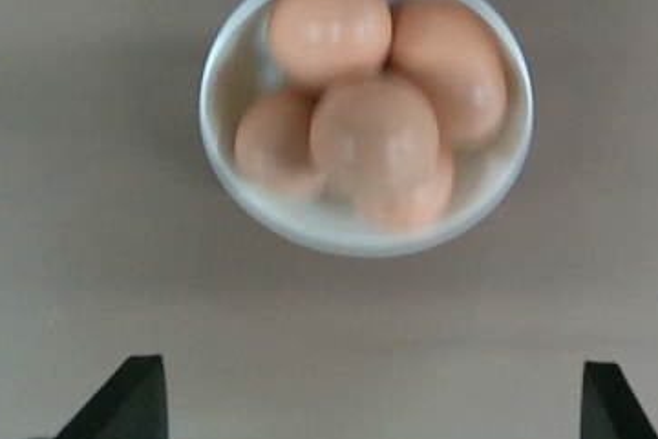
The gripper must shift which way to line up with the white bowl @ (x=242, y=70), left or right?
left

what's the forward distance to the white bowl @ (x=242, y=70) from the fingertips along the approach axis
10.9 cm

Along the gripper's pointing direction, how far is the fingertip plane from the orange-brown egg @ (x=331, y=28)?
8.4 cm

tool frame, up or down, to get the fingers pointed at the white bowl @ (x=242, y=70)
up

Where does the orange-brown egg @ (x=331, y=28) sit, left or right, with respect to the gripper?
left

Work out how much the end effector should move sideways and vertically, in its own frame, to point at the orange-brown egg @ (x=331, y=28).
left: 2.0 cm and up: 8.1 cm

